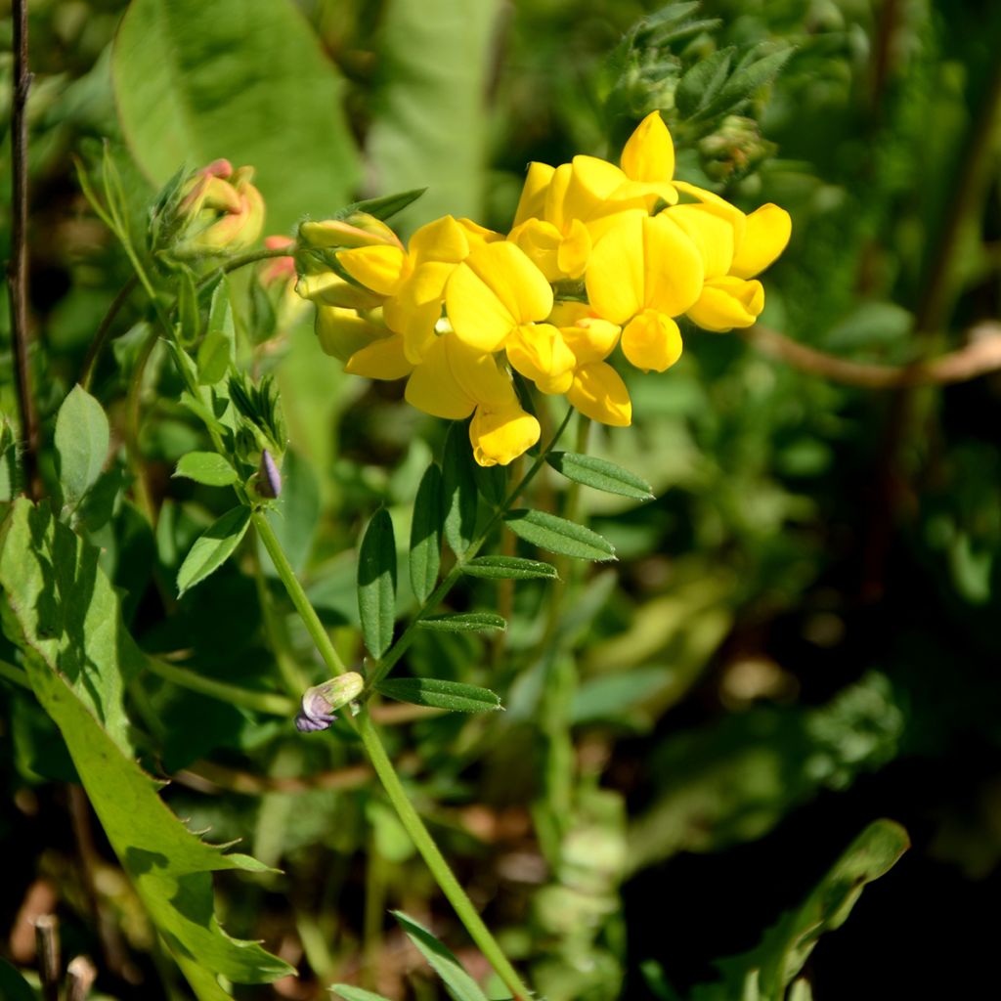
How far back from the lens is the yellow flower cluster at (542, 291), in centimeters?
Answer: Around 16.9 cm
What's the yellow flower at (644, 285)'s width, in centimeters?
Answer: Around 1.1 cm
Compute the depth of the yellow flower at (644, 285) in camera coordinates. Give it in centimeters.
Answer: Around 17.0 cm
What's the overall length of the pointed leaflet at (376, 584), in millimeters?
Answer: Around 15 mm
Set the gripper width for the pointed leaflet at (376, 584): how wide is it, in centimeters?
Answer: Around 0.4 cm
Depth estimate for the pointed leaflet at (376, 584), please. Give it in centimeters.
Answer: Around 18.3 cm
